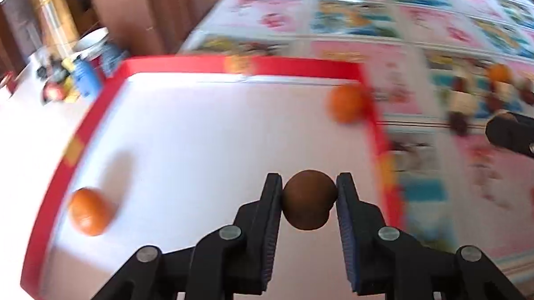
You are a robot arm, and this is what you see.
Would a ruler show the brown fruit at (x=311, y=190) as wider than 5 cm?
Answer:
no
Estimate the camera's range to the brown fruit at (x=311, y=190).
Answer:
10.8 cm
